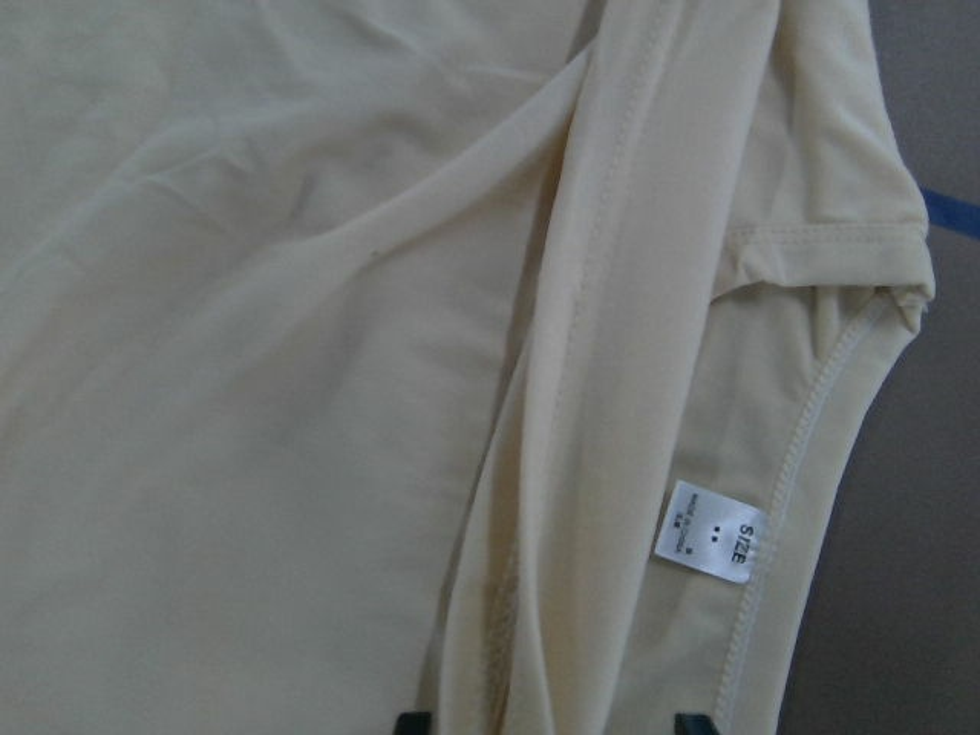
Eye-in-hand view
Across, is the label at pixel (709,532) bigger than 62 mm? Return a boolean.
false
